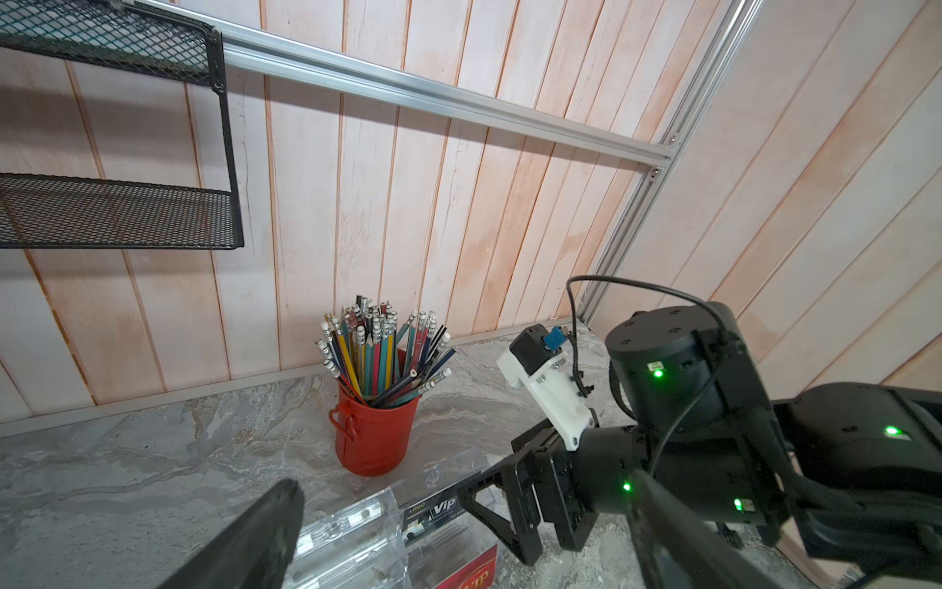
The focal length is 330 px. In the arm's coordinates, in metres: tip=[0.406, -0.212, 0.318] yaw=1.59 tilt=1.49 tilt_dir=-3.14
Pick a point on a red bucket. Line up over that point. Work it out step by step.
Red bucket: pixel (371, 446)
Spot straight below the gripper: below the image
Offset right in the image ≈ -0.046 m
Offset up in the image ≈ 0.185 m
Image right, in the arm's axes = (cos(yaw), sin(yaw)) = (cos(1.59), sin(1.59)) = (-0.019, 1.000)
Image up, in the arm's axes = (-sin(yaw), cos(yaw)) = (-1.000, -0.019)
Move = offset right × image right + offset up × image up = -0.046 × (-0.019, 1.000) + 0.185 × (-1.000, -0.019) = (-0.184, -0.050) m
Goal = tip + move = (0.406, -0.212) + (-0.184, -0.050) = (0.222, -0.262) m
Length of the move = √((-0.184)² + (-0.050)²) = 0.191 m
Lined up to begin with (within 0.02 m)? 0.191 ≥ 0.02, so no
